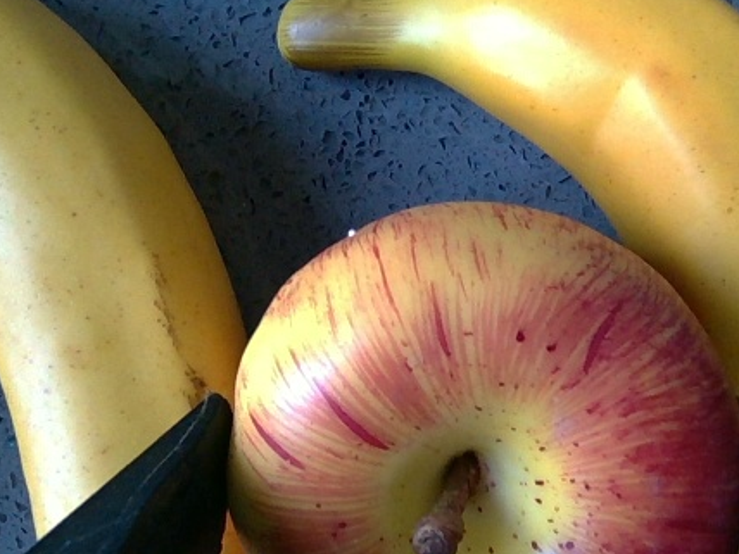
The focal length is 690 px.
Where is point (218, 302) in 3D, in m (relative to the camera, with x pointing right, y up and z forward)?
(-0.025, -0.004, 0.117)

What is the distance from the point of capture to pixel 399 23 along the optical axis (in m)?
0.128

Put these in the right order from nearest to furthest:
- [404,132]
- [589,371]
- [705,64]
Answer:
[589,371] < [705,64] < [404,132]

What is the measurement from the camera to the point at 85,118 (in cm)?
11.2

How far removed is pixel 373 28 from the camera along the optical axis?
0.428ft

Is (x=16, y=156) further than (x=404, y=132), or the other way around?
(x=404, y=132)

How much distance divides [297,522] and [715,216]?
7.9cm

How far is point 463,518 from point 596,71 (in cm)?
7.5

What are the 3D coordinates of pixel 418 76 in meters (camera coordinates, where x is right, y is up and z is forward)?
(0.010, 0.042, 0.144)

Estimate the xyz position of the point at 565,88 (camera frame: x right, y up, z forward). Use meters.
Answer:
(0.033, 0.032, 0.115)

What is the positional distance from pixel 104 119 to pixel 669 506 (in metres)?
0.100

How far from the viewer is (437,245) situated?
0.080 m

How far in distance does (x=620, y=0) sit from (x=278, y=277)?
83 mm

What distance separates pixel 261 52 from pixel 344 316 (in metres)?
0.086

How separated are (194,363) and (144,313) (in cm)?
1.1

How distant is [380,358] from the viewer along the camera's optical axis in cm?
7.7

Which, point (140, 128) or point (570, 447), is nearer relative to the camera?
point (570, 447)

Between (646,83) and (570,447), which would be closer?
(570,447)

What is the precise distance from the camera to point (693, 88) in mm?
108

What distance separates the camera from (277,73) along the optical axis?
14.5cm

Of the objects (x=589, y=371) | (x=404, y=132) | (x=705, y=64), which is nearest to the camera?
(x=589, y=371)

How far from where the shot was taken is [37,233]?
109 mm

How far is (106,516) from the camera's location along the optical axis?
0.073 metres
